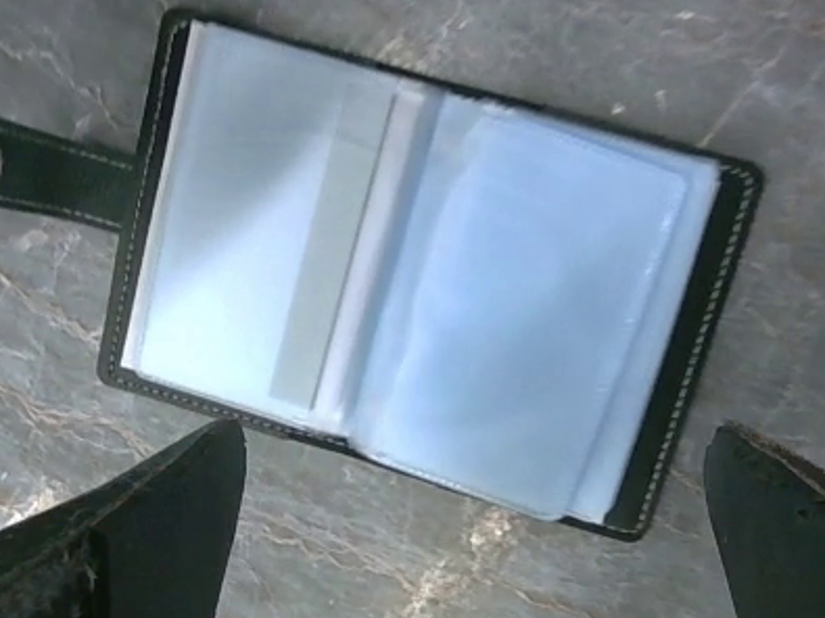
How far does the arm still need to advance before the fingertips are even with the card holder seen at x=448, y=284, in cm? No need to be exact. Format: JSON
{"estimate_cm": 6}

